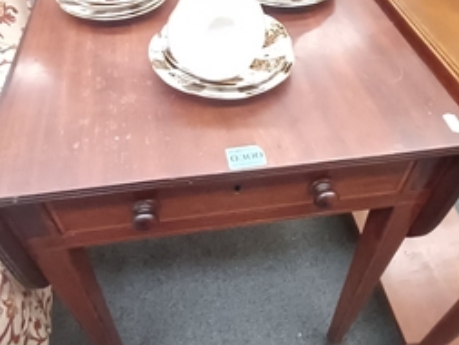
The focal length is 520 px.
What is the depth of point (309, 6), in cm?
72.5
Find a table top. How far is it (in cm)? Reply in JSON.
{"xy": [178, 135], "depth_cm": 54.7}
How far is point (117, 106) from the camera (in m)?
0.58
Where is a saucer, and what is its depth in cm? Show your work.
Position in the image: (236, 86)
Endpoints: (155, 71), (294, 60)
Size in the image = sqrt((294 - 155)^2 + (71 - 60)^2) = 139 px
Actual size: about 15.9 cm
Depth = focal length * actual size / size in the image = 520 * 15.9 / 139 = 59.5 cm
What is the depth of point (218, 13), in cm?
59.0
